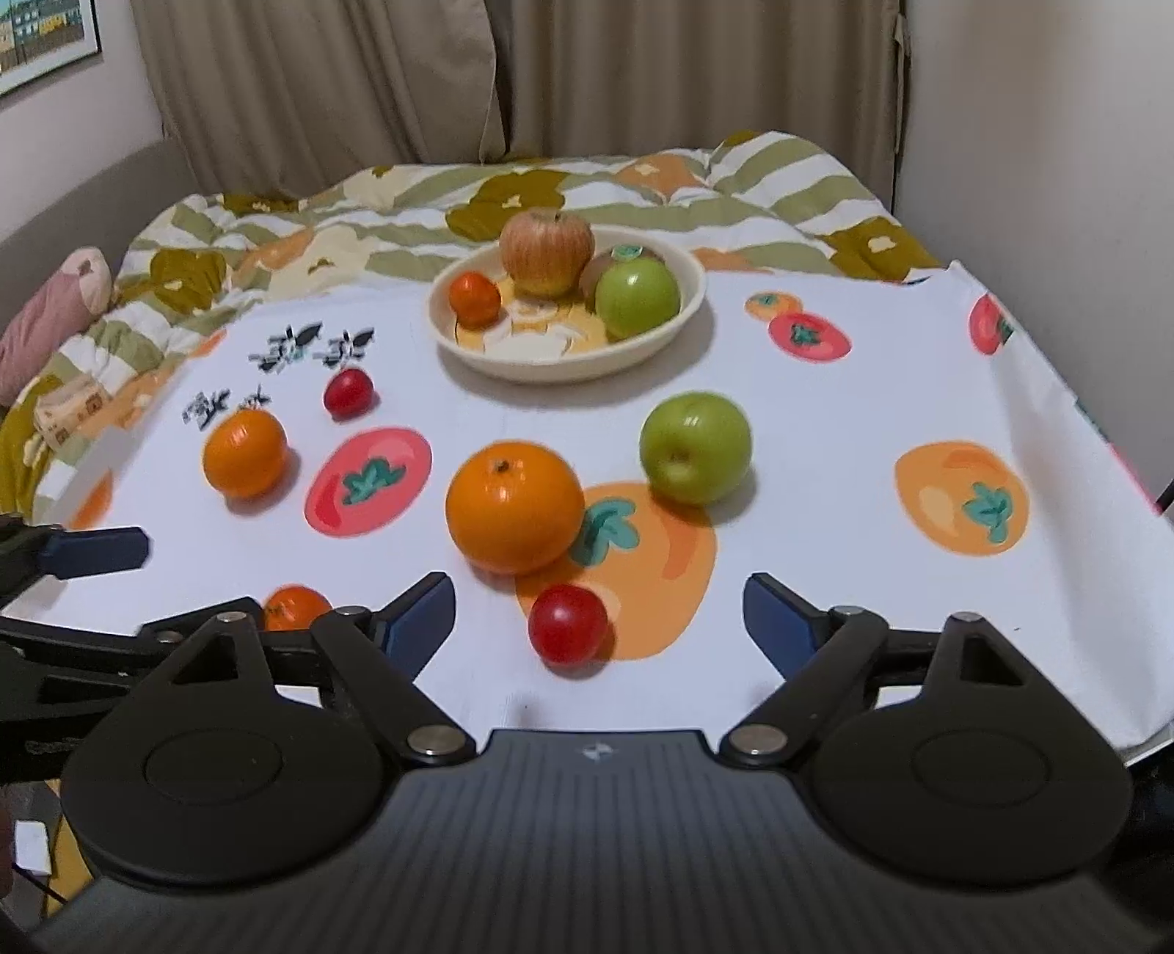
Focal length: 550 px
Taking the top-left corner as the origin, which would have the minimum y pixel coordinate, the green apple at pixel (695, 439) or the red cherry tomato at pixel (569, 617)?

the green apple

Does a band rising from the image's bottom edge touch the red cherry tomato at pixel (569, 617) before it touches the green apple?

yes

